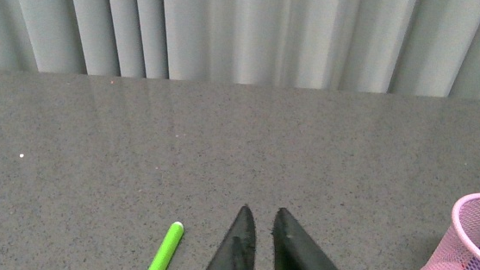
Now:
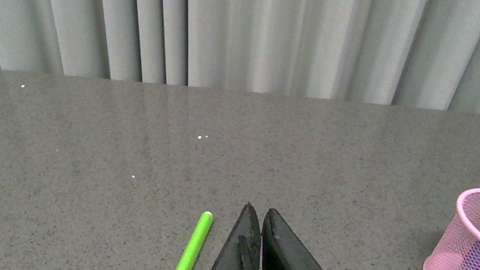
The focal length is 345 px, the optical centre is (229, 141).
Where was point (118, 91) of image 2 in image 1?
[93, 88]
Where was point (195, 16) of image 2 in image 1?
[170, 4]
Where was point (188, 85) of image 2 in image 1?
[169, 78]
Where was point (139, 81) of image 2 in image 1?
[117, 75]
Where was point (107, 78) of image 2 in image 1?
[83, 74]
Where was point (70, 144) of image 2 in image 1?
[36, 148]
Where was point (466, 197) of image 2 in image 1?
[464, 203]
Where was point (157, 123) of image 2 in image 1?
[132, 122]
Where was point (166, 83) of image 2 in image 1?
[146, 76]
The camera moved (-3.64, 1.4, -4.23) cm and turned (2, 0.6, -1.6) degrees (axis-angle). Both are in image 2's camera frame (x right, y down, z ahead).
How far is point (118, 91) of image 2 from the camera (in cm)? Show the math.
In image 1: (93, 88)
Lens distortion: small
Without the rotation = (93, 88) rotated by (-2, -0.6, 1.6) degrees = (91, 96)
Parallax in x = 91 - 118 = -27 px
Pixels from centre = 91 - 229 = -138 px
Depth = (focal length * move right - pixels from centre * move ahead) / parallax = (345 * (-3.64) - (-138) * (-4.23)) / (-27) = (-1255.8 - 583.74) / (-27) = -1839.54 / (-27) = 68.1 cm
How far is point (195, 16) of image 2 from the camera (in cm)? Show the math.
In image 1: (170, 4)
Lens distortion: small
Without the rotation = (170, 4) rotated by (-2, -0.6, 1.6) degrees = (171, 16)
Parallax in x = 171 - 195 = -24 px
Pixels from centre = 171 - 229 = -58 px
Depth = (focal length * move right - pixels from centre * move ahead) / parallax = (345 * (-3.64) - (-58) * (-4.23)) / (-24) = (-1255.8 - 245.34) / (-24) = -1501.14 / (-24) = 62.5 cm
